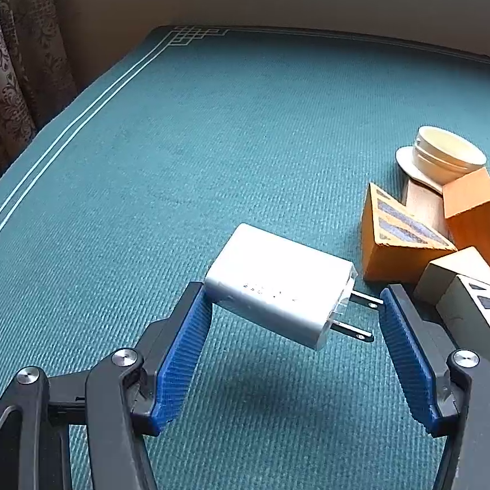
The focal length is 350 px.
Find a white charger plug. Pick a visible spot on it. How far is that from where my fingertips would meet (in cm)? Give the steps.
Where the fingertips would meet: pixel (292, 289), depth ≈ 13.1 cm
White charger plug: pixel (285, 286), depth ≈ 10.7 cm
Forward = object depth - fingertip depth = 10.7 - 13.1 = -2.4 cm
Right of the fingertips ≈ -0.2 cm
Down from the fingertips ≈ -0.7 cm
Total distance = √(forward² + right² + down²) = √((-2.4)² + (-0.2)² + (-0.7)²) = 2.5 cm
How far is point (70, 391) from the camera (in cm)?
6.4
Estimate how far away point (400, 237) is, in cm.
15.1
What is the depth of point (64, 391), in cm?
6.4
